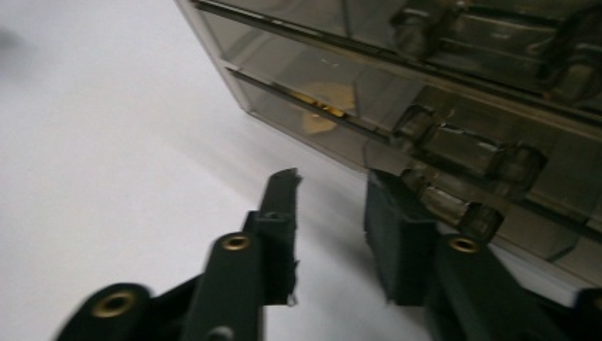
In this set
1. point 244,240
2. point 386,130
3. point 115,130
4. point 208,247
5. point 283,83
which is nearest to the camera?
point 244,240

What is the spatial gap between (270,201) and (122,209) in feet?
0.42

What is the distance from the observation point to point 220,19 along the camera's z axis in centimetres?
11.6

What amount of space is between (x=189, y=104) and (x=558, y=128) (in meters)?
0.18

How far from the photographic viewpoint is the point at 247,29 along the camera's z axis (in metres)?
0.11

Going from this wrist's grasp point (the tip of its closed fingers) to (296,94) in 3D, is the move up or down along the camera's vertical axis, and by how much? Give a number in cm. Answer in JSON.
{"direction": "up", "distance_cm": 3.7}

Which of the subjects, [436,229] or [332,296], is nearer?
[436,229]

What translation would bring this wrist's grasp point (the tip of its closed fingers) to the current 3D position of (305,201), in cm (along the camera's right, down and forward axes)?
(-0.6, 0.7, 2.9)

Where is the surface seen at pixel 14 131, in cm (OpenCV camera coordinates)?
(-21.9, -3.0, 23.6)

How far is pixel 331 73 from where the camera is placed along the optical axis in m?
0.10

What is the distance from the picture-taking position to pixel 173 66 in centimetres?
21.9

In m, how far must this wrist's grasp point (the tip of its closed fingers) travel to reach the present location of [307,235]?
0.03

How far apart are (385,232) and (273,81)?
0.08 meters

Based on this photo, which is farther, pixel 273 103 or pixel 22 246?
pixel 22 246

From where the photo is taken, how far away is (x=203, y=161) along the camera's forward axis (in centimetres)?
16.9

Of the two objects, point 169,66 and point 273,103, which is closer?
point 273,103

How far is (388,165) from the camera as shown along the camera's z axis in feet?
0.33

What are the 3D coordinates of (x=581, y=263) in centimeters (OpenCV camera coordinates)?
(7.6, 2.5, 8.3)

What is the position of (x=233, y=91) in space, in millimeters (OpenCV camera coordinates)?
(-35, -41, 163)

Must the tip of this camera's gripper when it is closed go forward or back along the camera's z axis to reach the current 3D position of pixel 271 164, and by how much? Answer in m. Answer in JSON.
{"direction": "forward", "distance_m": 0.044}

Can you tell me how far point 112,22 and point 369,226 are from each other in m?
0.31

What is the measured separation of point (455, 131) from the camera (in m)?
0.08

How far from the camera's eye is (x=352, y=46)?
8.2 centimetres

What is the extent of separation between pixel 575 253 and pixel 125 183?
7.92 inches

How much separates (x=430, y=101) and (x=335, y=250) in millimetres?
72

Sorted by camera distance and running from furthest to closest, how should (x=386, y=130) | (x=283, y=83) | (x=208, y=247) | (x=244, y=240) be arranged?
(x=208, y=247)
(x=283, y=83)
(x=386, y=130)
(x=244, y=240)

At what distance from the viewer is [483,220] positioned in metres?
0.08
